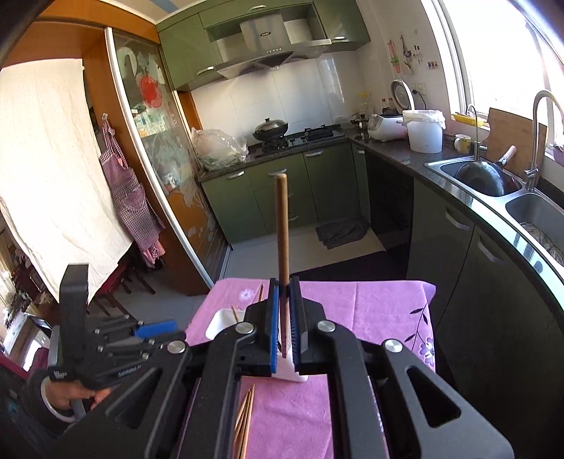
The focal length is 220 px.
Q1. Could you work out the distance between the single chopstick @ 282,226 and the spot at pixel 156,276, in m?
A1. ~2.44 meters

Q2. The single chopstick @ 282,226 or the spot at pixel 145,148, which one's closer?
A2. the single chopstick @ 282,226

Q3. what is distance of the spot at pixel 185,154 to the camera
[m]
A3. ~1.58 meters

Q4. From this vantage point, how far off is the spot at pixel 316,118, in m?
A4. ~1.93 meters

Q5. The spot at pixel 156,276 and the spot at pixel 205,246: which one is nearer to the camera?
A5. the spot at pixel 205,246

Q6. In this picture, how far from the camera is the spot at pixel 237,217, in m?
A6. ~1.90 meters

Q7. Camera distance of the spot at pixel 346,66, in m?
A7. ~1.62 meters

